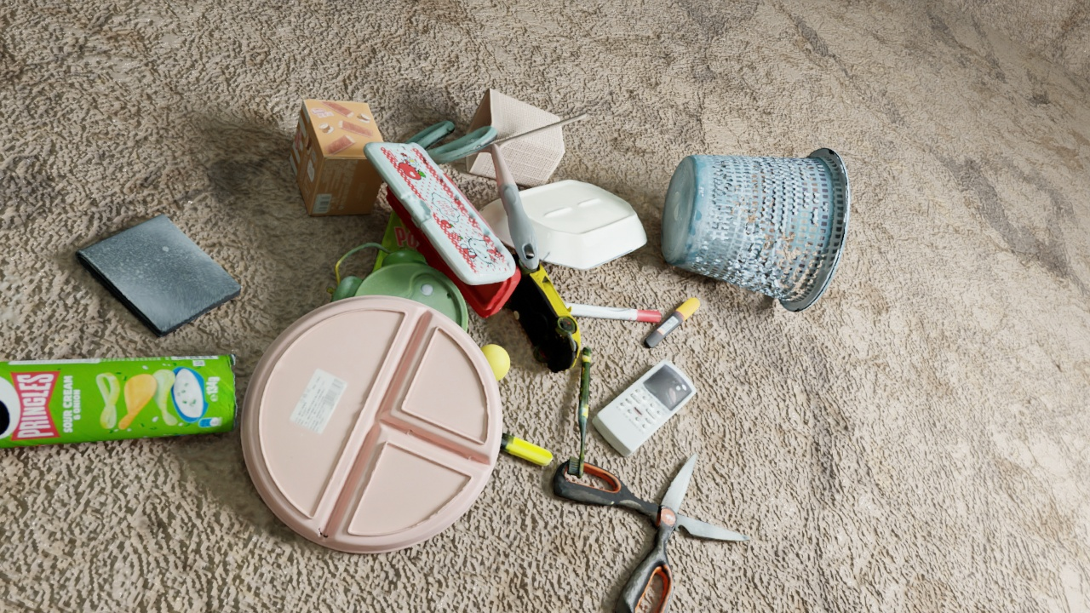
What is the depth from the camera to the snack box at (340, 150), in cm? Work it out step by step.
Edge pixels: (336, 100), (336, 215)
True span across the view: about 13.1 cm
Apparent span = 215 - 100 = 115 px
Focal length: about 780 px
Depth = focal length * true span / apparent span = 780 * 13.1 / 115 = 88.9 cm
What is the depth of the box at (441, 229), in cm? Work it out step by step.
Edge pixels: (375, 142), (504, 305)
True span across the view: about 22.1 cm
Apparent span = sqrt((504 - 375)^2 + (305 - 142)^2) = 208 px
Depth = focal length * true span / apparent span = 780 * 22.1 / 208 = 82.9 cm
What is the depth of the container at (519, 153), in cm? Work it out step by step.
Edge pixels: (469, 125), (560, 162)
True span across the view: about 13.3 cm
Apparent span = sqrt((560 - 469)^2 + (162 - 125)^2) = 98 px
Depth = focal length * true span / apparent span = 780 * 13.3 / 98 = 105.9 cm
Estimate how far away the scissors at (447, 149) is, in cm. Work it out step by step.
Edge pixels: (404, 142), (497, 132)
True span across the view: about 11.7 cm
Apparent span = sqrt((497 - 404)^2 + (142 - 132)^2) = 94 px
Depth = focal length * true span / apparent span = 780 * 11.7 / 94 = 97.1 cm
